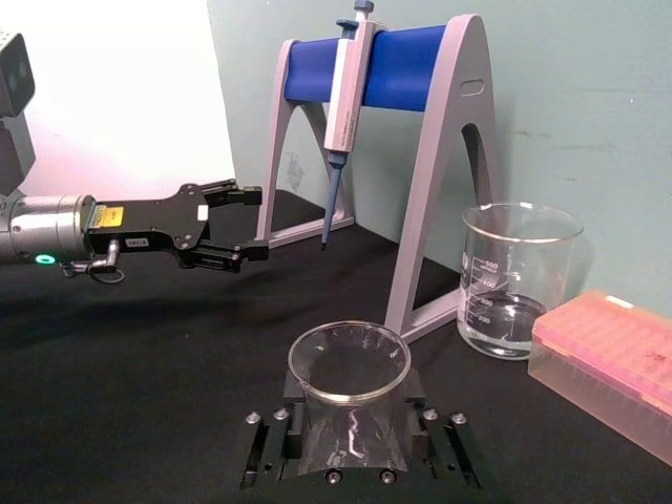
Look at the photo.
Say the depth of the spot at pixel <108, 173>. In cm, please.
94.9 centimeters

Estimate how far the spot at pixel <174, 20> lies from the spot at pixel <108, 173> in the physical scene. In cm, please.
37.5 centimeters

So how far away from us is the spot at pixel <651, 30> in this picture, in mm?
290 millimeters

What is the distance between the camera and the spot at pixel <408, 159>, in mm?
537 millimeters

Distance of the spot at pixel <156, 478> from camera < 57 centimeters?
yes

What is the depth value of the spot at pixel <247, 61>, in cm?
85.5 centimeters

